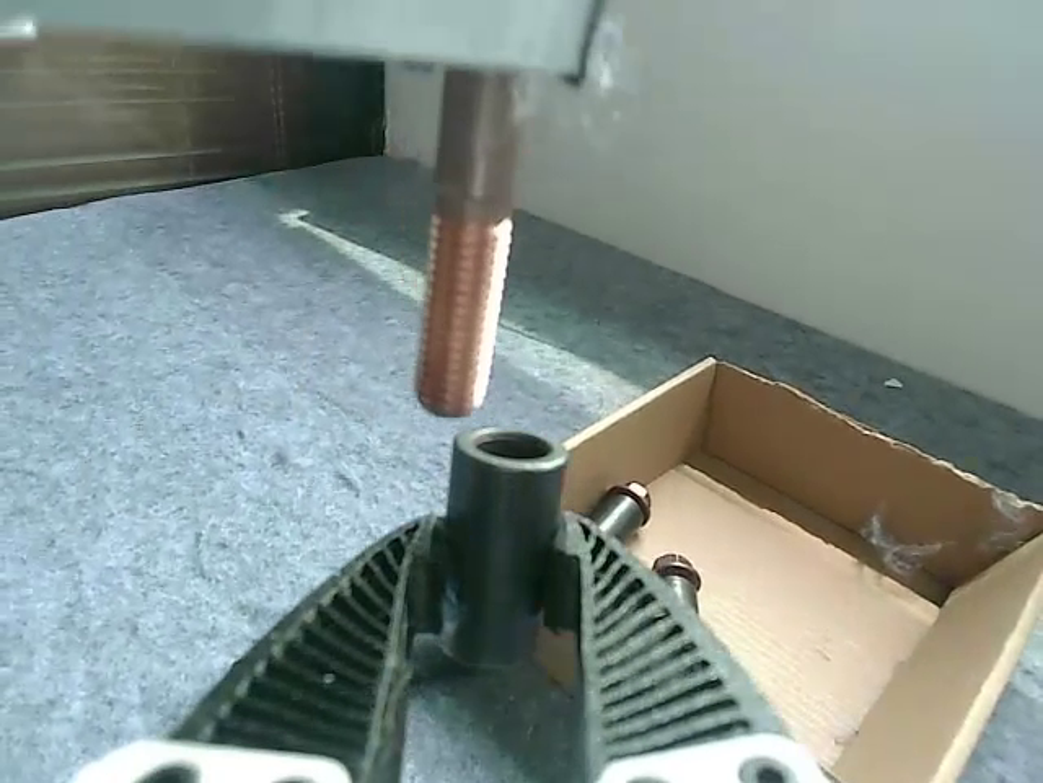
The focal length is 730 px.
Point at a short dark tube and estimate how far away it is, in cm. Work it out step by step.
Location: (506, 473)
Endpoints: (487, 666), (513, 432)
Size in the image = √((513 − 487)² + (666 − 432)²) = 235 px
True size ≈ 3.6 cm
Distance from the camera = focal length × true size / size in the image = 730 × 3.6 / 235 = 11.2 cm
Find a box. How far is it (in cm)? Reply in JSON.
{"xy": [874, 578], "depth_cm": 29.4}
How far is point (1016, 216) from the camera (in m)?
0.391
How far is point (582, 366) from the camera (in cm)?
42.4
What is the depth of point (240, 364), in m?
0.398
